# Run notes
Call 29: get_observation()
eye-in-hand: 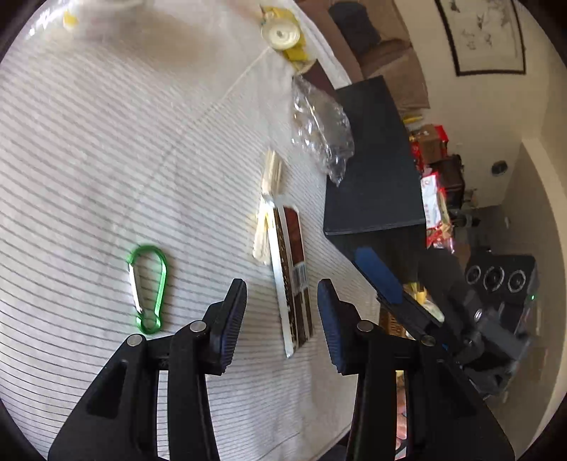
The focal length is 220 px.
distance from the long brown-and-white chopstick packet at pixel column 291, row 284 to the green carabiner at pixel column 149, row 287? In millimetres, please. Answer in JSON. {"estimate_mm": 116}
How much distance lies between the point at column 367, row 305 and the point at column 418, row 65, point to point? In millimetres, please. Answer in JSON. {"estimate_mm": 1746}
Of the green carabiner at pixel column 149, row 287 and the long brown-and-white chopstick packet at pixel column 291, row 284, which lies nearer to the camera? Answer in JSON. {"estimate": "green carabiner"}
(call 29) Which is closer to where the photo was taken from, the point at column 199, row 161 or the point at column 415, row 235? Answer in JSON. {"estimate": "point at column 199, row 161"}
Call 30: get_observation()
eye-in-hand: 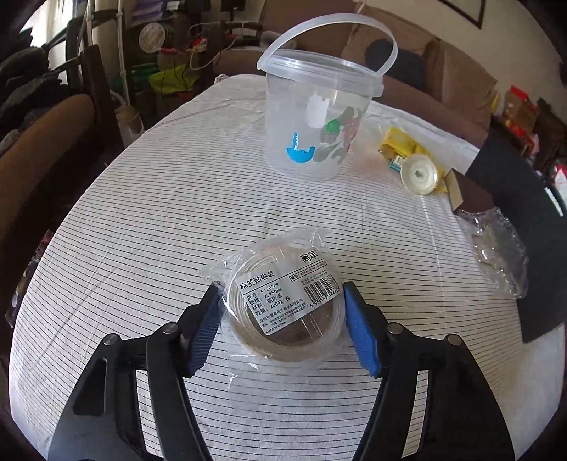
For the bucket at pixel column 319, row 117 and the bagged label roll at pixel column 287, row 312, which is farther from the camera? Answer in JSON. {"estimate": "bucket"}
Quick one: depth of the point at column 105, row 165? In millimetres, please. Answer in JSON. {"estimate_mm": 592}
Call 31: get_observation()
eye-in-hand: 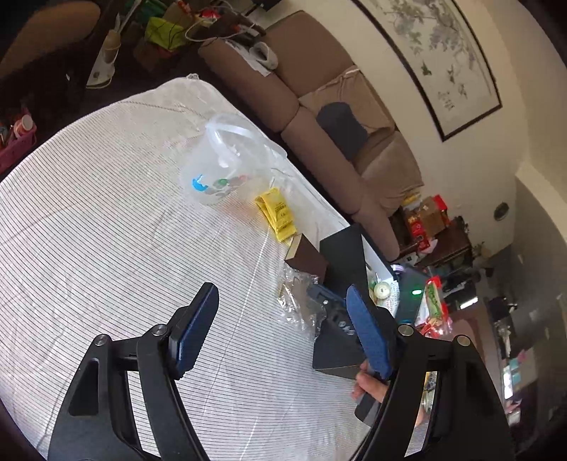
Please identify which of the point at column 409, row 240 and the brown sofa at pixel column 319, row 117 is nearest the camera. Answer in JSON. {"estimate": "brown sofa at pixel column 319, row 117"}
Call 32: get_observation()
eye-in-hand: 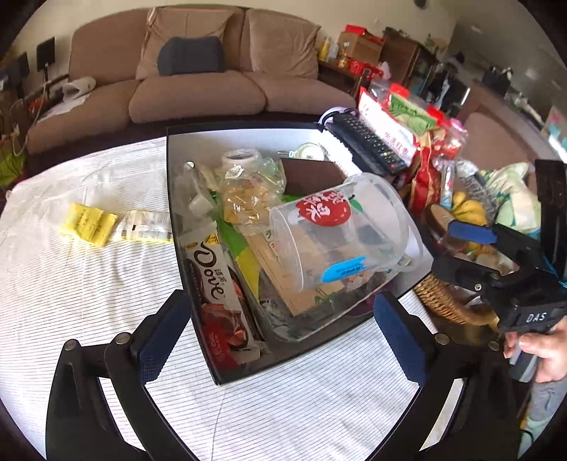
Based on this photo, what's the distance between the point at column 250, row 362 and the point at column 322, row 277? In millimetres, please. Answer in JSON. {"estimate_mm": 98}
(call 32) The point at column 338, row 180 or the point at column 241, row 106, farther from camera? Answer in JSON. {"estimate": "point at column 241, row 106"}
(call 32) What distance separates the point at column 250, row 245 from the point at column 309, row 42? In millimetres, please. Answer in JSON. {"estimate_mm": 1654}
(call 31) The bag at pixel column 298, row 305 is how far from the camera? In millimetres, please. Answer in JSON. {"estimate_mm": 354}
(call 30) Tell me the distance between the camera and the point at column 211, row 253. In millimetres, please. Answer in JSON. {"estimate_mm": 148}
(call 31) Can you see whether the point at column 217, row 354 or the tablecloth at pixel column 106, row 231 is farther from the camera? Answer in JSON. {"estimate": "point at column 217, row 354"}
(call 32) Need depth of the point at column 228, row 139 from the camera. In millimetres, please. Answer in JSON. {"estimate_mm": 337}
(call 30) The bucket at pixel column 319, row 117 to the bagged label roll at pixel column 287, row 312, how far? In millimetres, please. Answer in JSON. {"estimate_mm": 139}
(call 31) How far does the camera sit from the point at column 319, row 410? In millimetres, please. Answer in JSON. {"estimate_mm": 291}
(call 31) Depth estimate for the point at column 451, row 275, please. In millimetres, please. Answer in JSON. {"estimate_mm": 2328}
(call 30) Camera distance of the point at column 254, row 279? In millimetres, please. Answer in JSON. {"estimate_mm": 102}
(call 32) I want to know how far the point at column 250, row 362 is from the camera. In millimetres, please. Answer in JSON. {"estimate_mm": 163}
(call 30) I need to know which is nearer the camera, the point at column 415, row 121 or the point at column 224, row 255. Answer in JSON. {"estimate": "point at column 224, row 255"}
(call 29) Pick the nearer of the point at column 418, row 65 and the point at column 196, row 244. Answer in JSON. {"estimate": "point at column 196, row 244"}
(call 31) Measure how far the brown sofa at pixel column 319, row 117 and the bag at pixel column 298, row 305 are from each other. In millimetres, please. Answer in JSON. {"estimate_mm": 1237}
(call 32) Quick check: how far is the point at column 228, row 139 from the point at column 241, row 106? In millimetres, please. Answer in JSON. {"estimate_mm": 684}
